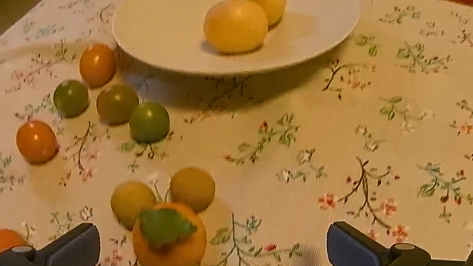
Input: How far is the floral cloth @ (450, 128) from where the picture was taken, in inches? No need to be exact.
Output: The floral cloth @ (450, 128) is at a depth of 8 in.
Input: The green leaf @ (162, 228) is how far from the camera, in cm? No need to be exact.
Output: From where the picture was taken, the green leaf @ (162, 228) is about 16 cm away.
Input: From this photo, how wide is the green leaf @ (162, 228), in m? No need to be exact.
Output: Side to side, the width of the green leaf @ (162, 228) is about 0.02 m.
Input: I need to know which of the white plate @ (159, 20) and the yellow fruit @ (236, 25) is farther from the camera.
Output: Of the white plate @ (159, 20) and the yellow fruit @ (236, 25), the one farther from the camera is the white plate.
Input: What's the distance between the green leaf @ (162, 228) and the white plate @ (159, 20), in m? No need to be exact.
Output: The distance of the green leaf @ (162, 228) from the white plate @ (159, 20) is about 0.22 m.
